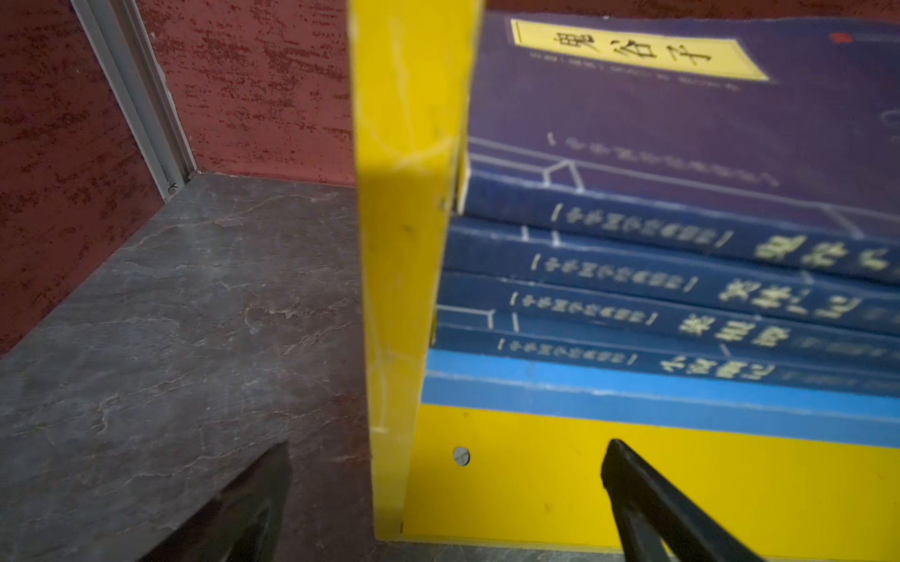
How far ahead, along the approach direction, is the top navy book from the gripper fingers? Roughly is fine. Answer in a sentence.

It's 2 centimetres.

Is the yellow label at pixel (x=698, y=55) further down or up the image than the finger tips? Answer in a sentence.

The yellow label at pixel (x=698, y=55) is further up in the image.

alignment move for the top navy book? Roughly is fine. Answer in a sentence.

6 centimetres to the right and 8 centimetres up should do it.

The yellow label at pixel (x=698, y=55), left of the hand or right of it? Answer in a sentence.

I'm going with right.

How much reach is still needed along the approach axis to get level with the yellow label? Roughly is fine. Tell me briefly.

8 centimetres ahead.

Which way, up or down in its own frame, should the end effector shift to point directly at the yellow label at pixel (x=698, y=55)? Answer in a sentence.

For pointing at the yellow label at pixel (x=698, y=55), the required vertical shift in the gripper frame is up.

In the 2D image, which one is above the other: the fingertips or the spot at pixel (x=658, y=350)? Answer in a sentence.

The spot at pixel (x=658, y=350) appears above the fingertips in the 2D image.

